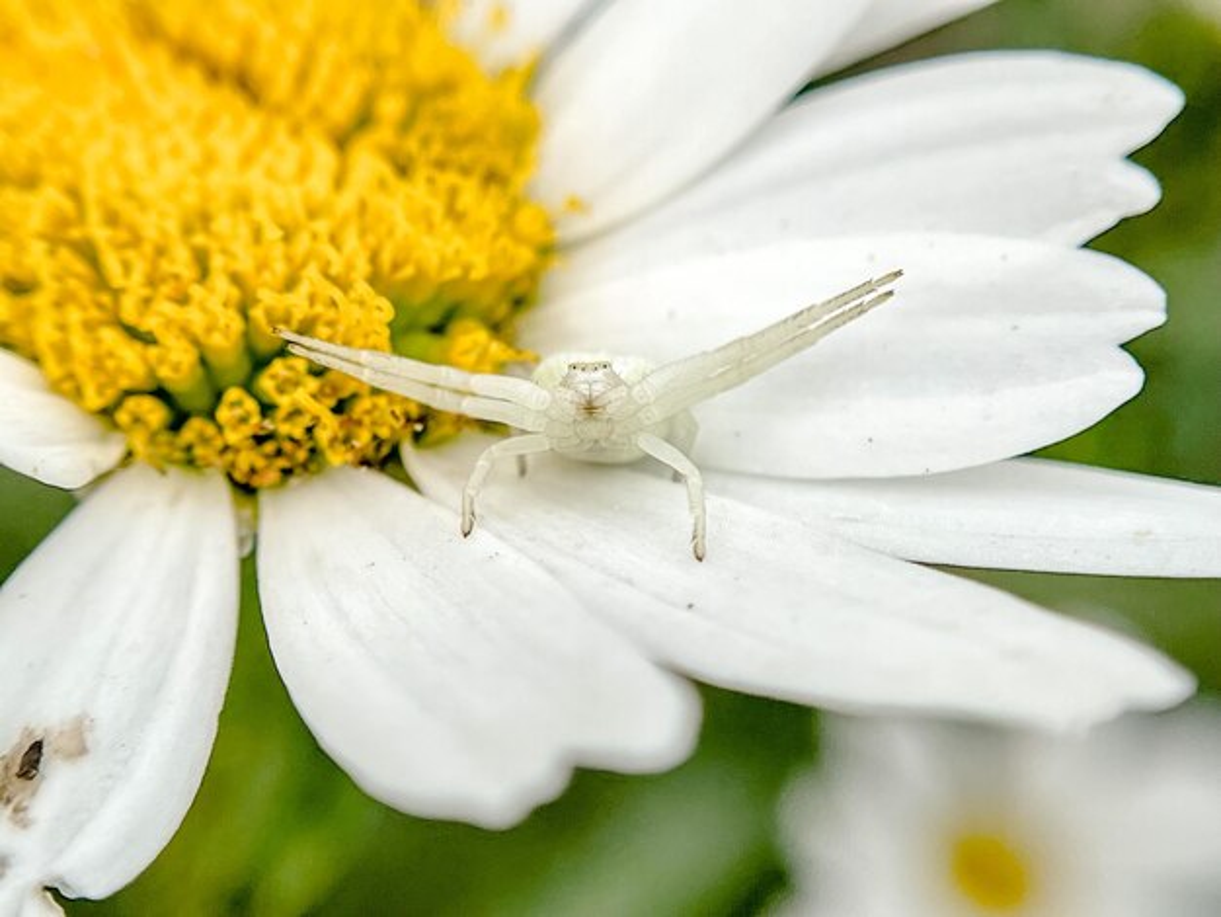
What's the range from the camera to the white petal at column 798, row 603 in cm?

8.4 cm.

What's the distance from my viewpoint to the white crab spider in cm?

8.8 cm.

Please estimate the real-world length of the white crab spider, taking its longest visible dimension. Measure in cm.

2.0 cm.

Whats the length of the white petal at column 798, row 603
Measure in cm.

2.4 cm.

